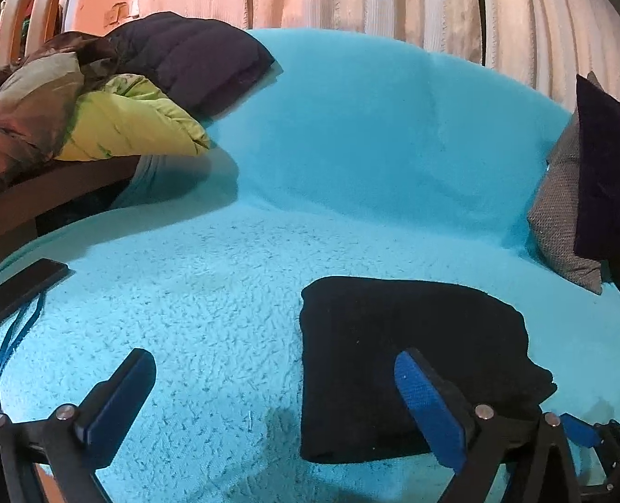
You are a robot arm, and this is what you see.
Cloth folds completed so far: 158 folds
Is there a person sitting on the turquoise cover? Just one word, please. No
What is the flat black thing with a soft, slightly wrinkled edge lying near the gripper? It is a folded piece of black cloth, possibly a garment.
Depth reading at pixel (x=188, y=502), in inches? 3.9
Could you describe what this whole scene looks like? A sofa or similar seat is draped in a bright turquoise cover, with a folded black cloth lying on it and the gripper's blue-padded fingers reaching in from the bottom. Dark and grey cushions sit at the right, a heap of puffy dark, brown and yellow-green fabric is piled at the upper left, and pale striped curtains hang behind.
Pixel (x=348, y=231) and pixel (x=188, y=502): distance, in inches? 20.0
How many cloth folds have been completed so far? 158 folds
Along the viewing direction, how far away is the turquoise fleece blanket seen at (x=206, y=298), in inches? 11.1
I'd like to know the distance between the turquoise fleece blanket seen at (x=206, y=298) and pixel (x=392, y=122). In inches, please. 22.3
